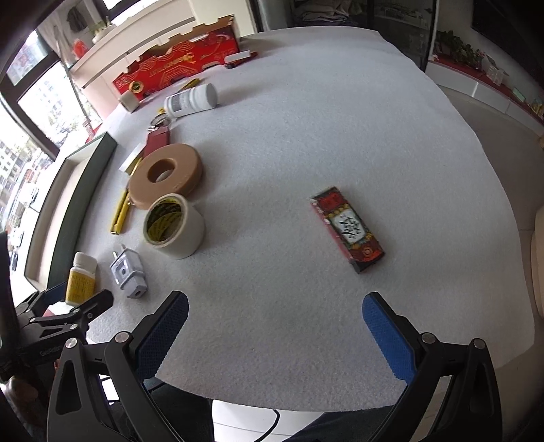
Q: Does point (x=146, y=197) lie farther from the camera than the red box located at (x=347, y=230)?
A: yes
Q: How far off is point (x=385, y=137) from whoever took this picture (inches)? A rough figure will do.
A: Somewhere near 7 in.
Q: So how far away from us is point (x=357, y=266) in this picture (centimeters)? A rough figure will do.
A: Looks like 13 cm.
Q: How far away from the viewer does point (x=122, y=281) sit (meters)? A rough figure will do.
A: That's 0.16 m.
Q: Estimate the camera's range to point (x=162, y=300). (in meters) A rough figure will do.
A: Roughly 0.16 m.
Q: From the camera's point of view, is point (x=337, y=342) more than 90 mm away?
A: yes
